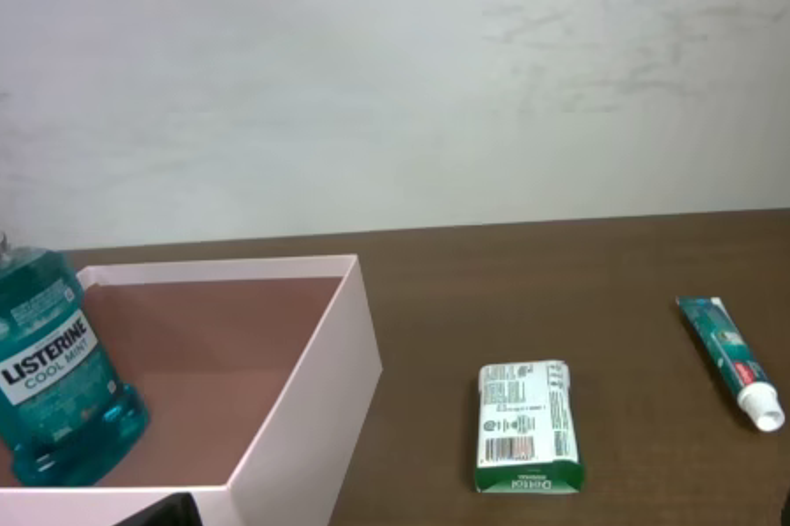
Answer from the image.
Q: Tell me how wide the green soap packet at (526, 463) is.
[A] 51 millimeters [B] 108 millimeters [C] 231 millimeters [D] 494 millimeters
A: A
